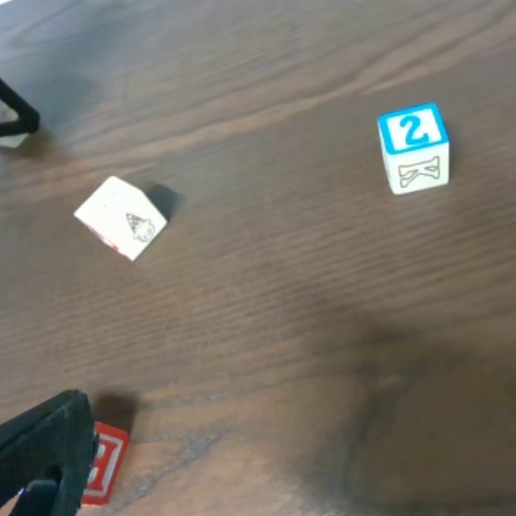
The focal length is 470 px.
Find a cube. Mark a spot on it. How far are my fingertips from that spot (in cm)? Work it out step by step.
Where the fingertips would meet: at (311, 427), depth ≈ 9.5 cm
Cube: at (413, 134), depth ≈ 22.2 cm
Forward = object depth - fingertip depth = 22.2 - 9.5 = 12.7 cm
Right of the fingertips ≈ 4.8 cm
Down from the fingertips ≈ -9.3 cm
Total distance = √(forward² + right² + down²) = √(12.7² + 4.8² + (-9.3)²) = 16.5 cm
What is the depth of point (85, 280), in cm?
26.2
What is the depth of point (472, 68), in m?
0.280
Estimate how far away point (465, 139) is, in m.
0.252
